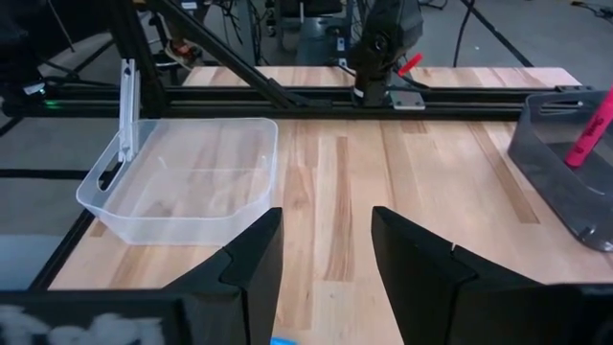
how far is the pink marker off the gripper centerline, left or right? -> 0.349 m to the right
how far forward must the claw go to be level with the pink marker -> ~0.279 m
